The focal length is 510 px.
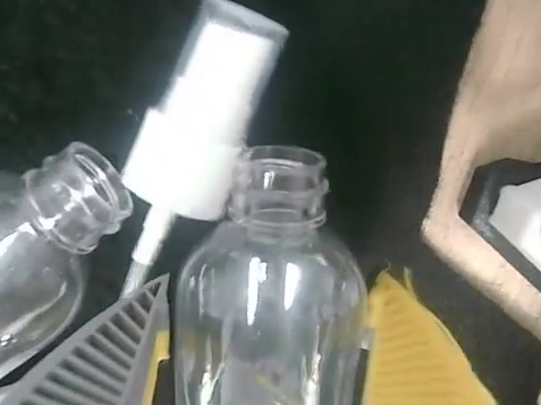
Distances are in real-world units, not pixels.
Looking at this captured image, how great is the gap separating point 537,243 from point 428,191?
2.7 centimetres

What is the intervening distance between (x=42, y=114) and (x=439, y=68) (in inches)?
3.76

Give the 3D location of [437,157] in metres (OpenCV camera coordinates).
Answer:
(0.041, -0.011, 0.132)

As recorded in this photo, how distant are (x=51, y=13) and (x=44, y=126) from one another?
0.026m

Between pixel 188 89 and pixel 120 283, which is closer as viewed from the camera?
pixel 188 89

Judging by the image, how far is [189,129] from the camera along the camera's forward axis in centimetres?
10.7

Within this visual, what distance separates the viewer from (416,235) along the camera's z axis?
0.454 ft

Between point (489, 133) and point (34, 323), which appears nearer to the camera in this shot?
point (34, 323)

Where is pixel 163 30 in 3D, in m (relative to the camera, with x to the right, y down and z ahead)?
(-0.025, -0.040, 0.119)

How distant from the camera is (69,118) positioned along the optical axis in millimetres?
124

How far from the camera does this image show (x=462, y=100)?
0.421 feet

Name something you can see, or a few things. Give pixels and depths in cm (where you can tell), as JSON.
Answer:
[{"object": "black tabletop", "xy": [358, 56], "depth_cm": 12.3}, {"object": "pale wooden board", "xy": [500, 124], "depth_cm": 13.1}, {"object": "clear open-necked plastic bottle", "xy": [268, 340]}]

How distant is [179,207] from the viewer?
11.1 centimetres

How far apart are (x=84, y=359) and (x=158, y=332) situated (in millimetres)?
19

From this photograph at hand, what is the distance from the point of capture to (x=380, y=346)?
0.108m

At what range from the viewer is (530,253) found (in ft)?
0.419

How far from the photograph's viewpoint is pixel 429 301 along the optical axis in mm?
145
